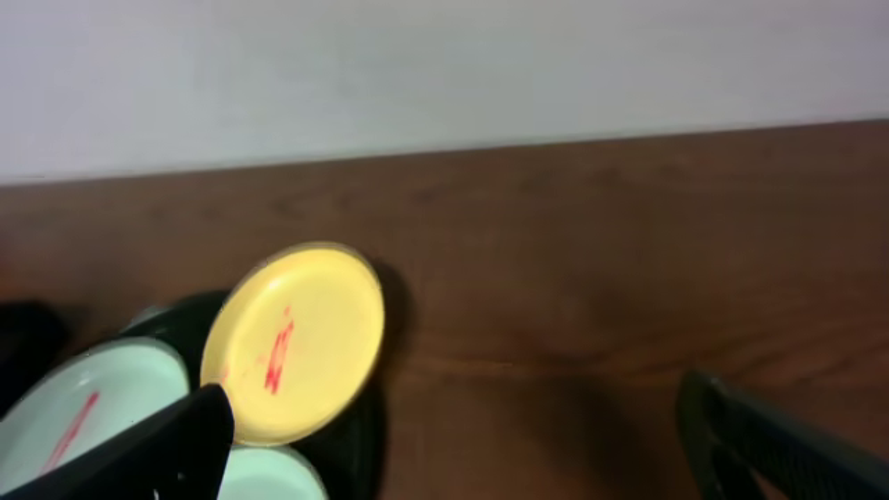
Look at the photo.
fingertips to the yellow plate seen at (292, 347) along approach axis: 0.274 m
gripper lateral delta to the yellow plate seen at (292, 347): Left 0.142 m
